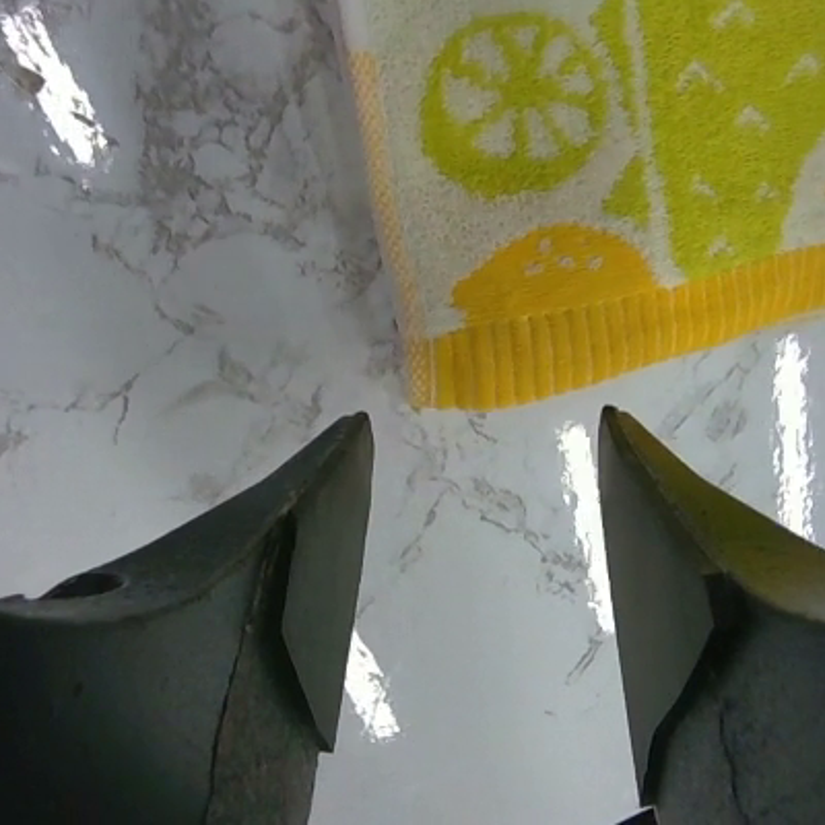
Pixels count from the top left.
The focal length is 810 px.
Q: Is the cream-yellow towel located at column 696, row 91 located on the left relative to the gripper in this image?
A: no
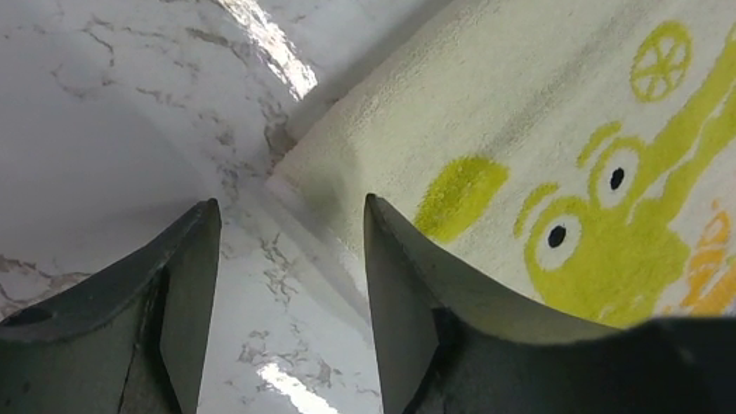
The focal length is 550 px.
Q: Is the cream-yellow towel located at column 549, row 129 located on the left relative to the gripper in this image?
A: no
